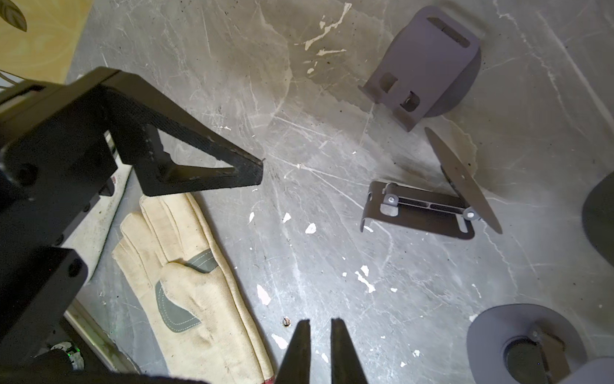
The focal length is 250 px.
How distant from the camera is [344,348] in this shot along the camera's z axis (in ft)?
0.25

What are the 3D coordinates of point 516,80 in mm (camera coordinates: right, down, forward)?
(178, -88, 206)

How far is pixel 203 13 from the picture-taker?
315 mm

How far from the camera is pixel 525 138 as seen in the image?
0.20 meters

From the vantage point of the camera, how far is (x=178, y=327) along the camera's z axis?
30.8 cm

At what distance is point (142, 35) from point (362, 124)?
32.9 centimetres

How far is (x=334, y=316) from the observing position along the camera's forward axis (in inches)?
9.91

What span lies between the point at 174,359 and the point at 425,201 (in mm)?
337

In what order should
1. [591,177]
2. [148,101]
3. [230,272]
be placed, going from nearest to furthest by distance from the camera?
[148,101] → [591,177] → [230,272]

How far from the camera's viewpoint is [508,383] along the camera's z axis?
0.663ft

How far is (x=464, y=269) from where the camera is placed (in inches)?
8.46

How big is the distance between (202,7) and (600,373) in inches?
17.84

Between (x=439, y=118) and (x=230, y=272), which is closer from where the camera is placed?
(x=439, y=118)

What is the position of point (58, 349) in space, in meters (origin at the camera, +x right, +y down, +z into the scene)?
(-0.348, 0.206, 0.360)

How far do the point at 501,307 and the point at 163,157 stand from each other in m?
0.27

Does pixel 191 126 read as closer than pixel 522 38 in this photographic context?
Yes

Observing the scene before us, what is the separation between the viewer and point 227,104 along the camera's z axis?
0.984ft

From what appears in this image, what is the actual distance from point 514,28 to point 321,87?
0.17 m

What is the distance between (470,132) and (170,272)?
0.34m

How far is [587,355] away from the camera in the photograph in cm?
18.6

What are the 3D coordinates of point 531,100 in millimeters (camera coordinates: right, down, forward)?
(188, -71, 202)

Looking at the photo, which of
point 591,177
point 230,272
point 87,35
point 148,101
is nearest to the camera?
point 148,101

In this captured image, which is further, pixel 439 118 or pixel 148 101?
pixel 439 118
